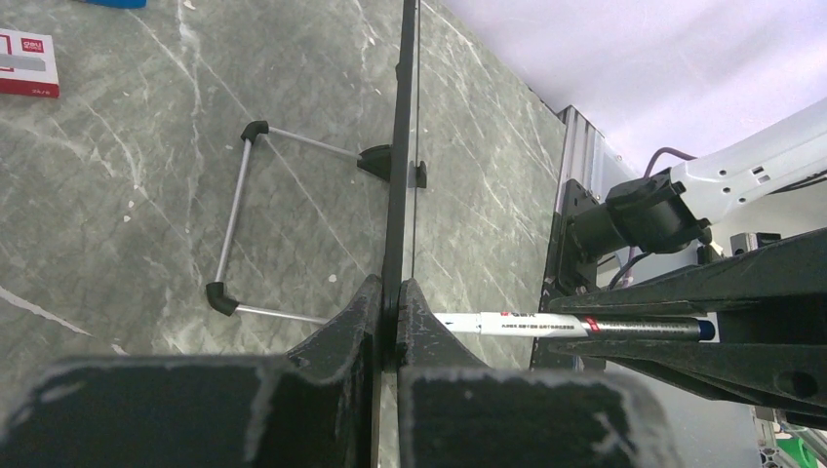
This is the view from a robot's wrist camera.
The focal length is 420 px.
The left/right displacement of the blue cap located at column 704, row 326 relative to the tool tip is 13 cm right.
